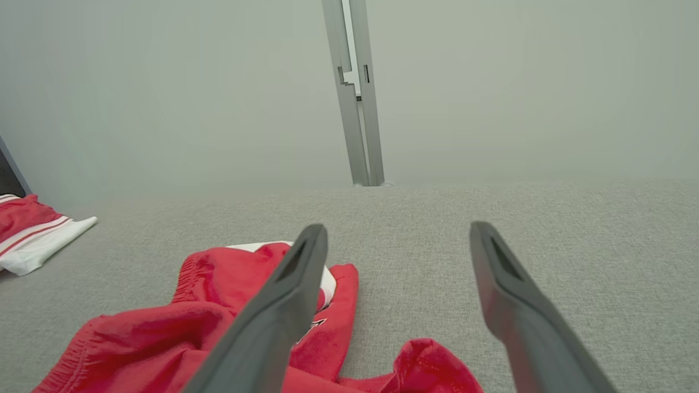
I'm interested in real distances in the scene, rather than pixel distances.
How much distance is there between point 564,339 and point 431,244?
285mm

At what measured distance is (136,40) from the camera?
2.670 ft

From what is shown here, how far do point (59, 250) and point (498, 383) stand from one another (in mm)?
518

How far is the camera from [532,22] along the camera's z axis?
618 mm

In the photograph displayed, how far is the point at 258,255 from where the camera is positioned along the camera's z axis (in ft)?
0.99

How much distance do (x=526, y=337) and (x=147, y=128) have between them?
100.4cm

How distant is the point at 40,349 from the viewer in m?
0.31

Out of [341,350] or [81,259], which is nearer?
[341,350]

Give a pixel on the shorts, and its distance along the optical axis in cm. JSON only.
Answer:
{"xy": [139, 359], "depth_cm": 23.2}

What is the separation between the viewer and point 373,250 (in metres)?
0.35

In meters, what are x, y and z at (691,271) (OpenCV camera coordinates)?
(0.283, 0.062, 0.262)

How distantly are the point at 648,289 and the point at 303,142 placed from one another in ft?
2.28

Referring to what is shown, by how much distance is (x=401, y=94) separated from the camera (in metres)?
0.73

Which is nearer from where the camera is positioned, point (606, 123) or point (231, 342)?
point (231, 342)

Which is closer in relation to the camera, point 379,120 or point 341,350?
point 341,350

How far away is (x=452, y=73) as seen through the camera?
2.259 feet

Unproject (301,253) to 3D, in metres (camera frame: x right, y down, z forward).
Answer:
(-0.013, 0.015, 0.098)

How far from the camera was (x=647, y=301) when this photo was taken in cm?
24.3
